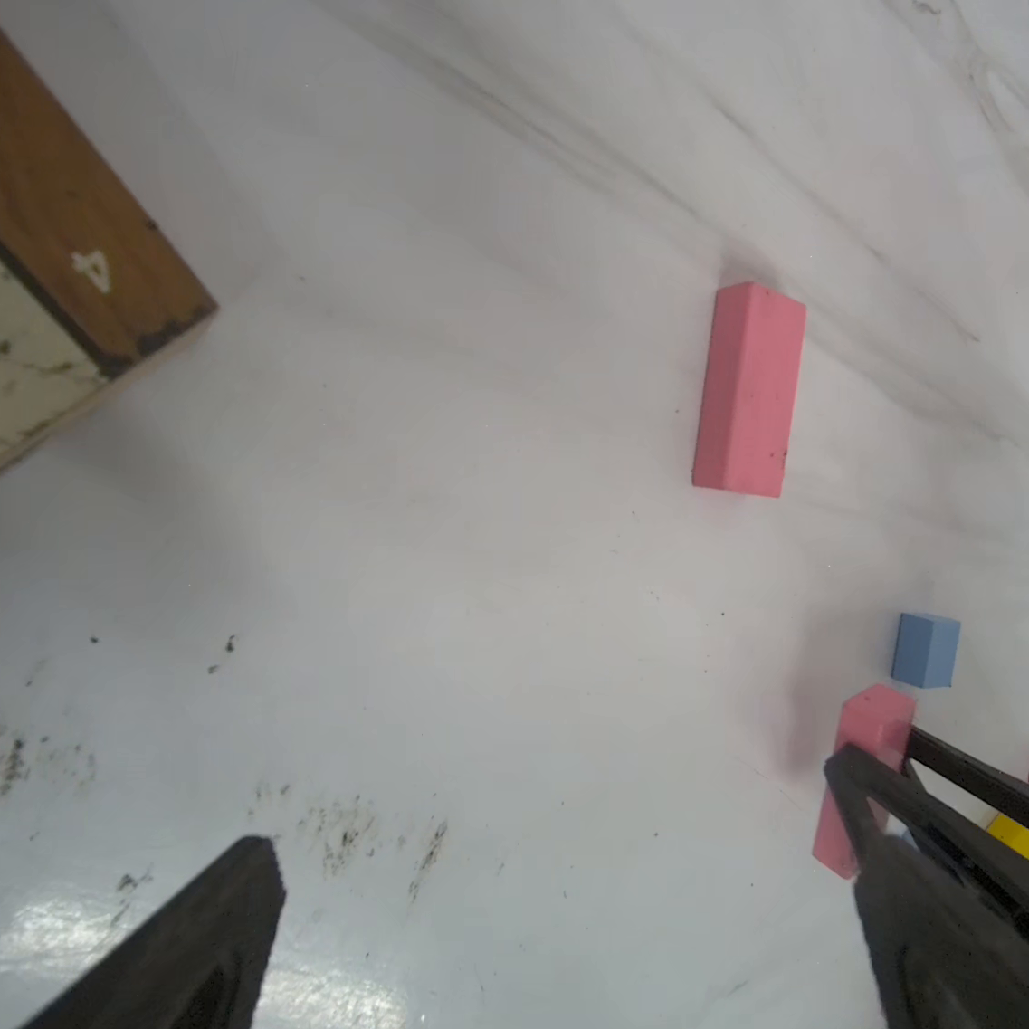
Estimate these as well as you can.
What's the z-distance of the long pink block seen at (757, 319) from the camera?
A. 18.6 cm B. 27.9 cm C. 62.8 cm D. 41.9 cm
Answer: A
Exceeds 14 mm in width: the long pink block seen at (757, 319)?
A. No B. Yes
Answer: B
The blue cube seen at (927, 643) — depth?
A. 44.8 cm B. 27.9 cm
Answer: B
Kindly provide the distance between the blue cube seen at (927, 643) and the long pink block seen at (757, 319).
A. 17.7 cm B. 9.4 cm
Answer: A
